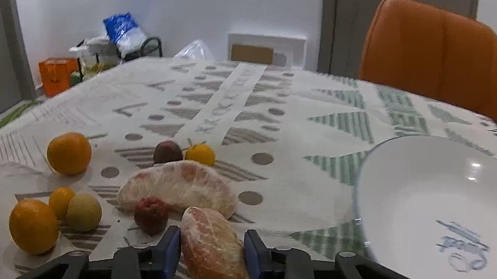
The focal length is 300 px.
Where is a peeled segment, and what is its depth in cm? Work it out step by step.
Pixel: (182, 185)
Opposite edges: (126, 182), (232, 191)
Apparent size = √((232 − 126)² + (191 − 182)²) = 106 px
Actual size ≈ 8.2 cm
Distance = focal length × actual size / apparent size = 300 × 8.2 / 106 = 23.2 cm
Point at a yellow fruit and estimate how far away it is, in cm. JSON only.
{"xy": [32, 219], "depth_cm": 17.3}
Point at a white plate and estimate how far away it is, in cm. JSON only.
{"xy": [439, 208], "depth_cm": 19.2}
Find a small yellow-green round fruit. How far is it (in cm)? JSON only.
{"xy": [83, 212], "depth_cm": 19.3}
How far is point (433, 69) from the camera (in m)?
0.555
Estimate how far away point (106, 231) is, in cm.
20.3
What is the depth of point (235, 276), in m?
0.110
